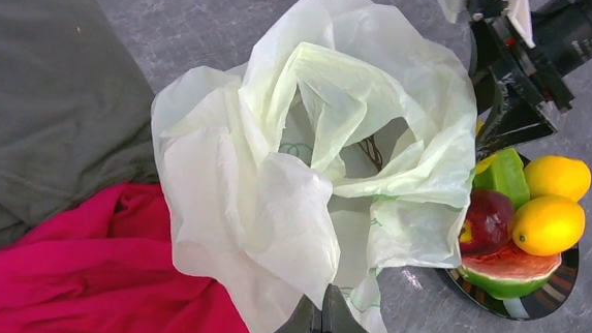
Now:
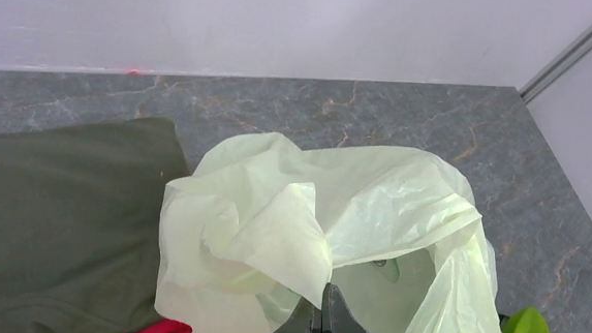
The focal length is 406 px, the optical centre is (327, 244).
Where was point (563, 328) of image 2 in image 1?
[558, 154]
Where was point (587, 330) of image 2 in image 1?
[584, 154]
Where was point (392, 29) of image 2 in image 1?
out of view
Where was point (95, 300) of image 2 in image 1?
[33, 166]
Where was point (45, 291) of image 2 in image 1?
out of view
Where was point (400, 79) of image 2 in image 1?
out of view
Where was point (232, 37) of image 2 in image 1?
out of view
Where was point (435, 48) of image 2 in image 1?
out of view
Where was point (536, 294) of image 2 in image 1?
hidden
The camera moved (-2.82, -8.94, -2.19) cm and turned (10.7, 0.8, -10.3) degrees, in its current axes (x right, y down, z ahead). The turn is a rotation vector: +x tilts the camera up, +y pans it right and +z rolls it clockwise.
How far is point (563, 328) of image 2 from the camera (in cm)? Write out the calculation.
Same point in image 1: (558, 154)
Lens distortion: small
Corrected for the turn = (558, 154) rotated by (-10.7, -0.8, 10.3) degrees = (553, 272)
Shift in y = 272 − 328 = -56 px
Pixels from centre = 272 − 244 = 28 px
Depth = (focal length × move down − pixels from centre × move ahead) / shift = (406 × (-8.94) − 28 × (-2.19)) / (-56) = (-3629.64 − (-61.32)) / (-56) = -3568.32 / (-56) = 63.7 cm
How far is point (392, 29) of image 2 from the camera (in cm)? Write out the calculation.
Same point in image 1: out of view, so can't triangulate
Depth ≈ 58.7 cm
